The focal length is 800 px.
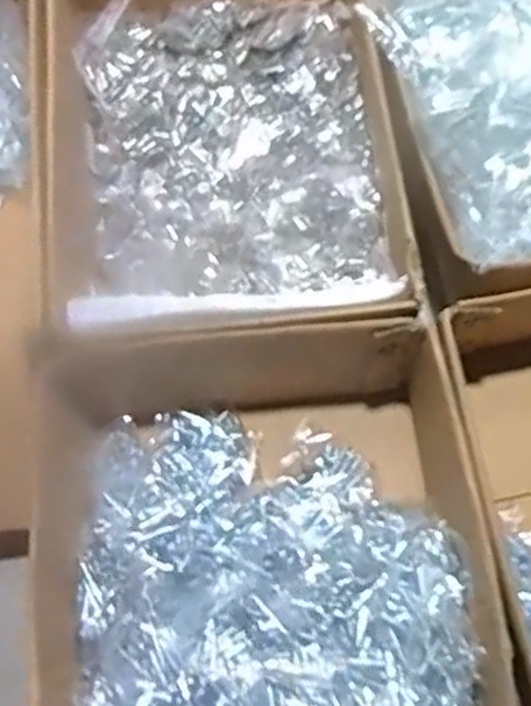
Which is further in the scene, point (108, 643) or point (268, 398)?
point (268, 398)

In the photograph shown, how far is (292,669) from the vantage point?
504 mm

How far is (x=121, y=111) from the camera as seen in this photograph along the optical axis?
2.167ft

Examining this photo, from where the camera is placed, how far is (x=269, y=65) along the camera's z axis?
65.6cm

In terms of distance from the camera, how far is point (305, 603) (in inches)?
20.61

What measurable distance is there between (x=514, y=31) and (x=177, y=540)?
434 mm

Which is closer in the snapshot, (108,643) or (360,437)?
(108,643)

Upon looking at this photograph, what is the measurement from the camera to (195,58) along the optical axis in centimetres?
67.8

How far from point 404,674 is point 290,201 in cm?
36.5

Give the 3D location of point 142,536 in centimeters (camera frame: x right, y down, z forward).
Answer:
(-8.1, 12.3, 55.1)

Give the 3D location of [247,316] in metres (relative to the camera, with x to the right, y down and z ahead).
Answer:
(-0.011, -0.024, 0.526)

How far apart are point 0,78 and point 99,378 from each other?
27.8 centimetres

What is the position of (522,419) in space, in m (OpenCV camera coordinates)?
(0.200, 0.052, 0.609)

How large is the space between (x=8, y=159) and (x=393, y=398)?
37.3cm

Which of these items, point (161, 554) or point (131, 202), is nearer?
point (161, 554)

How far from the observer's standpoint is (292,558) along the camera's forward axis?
0.554m

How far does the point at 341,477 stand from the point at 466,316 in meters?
0.152

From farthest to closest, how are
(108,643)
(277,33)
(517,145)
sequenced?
(277,33) → (517,145) → (108,643)

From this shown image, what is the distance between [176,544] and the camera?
555 millimetres

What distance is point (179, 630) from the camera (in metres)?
0.534

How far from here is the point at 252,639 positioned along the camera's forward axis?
525 millimetres

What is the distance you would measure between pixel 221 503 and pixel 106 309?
6.20 inches

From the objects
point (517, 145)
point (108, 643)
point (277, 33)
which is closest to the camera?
point (108, 643)
